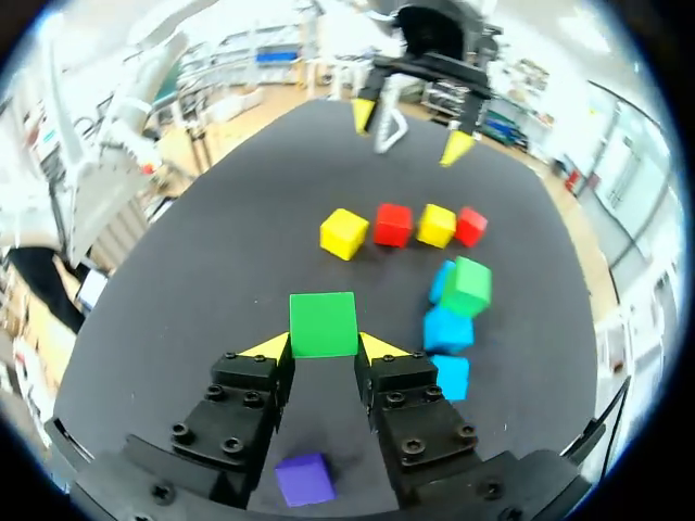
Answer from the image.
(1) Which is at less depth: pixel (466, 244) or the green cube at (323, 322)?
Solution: The green cube at (323, 322)
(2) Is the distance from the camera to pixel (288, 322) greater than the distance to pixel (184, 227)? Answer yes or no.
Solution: No
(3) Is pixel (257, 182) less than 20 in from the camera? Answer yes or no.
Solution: Yes
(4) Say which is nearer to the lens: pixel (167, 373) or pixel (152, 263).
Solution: Pixel (167, 373)
